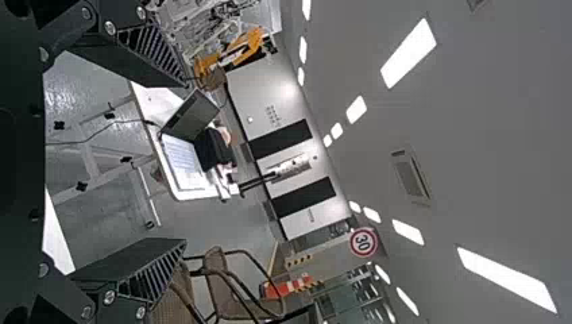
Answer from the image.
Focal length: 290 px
Depth of the surface at column 509, row 93 from the viewer, in centimetres?

207 cm

Quick check: how far is the surface at column 509, row 93 from the surface at column 232, row 301, in centimetres?

237 cm

the surface at column 487, row 185 or the surface at column 232, row 301 nearer to camera

The surface at column 232, row 301

